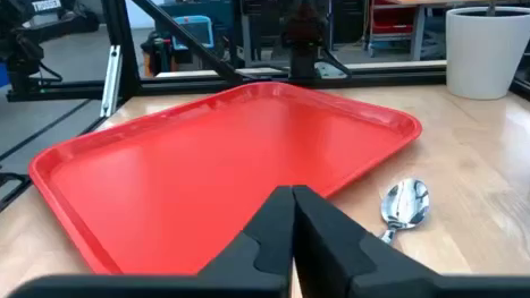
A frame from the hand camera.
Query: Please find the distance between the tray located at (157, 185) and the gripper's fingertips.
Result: around 34.2 centimeters
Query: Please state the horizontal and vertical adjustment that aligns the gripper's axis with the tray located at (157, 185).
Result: 12.2 centimeters left, 14.7 centimeters down
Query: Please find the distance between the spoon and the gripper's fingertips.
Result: around 27.4 centimeters
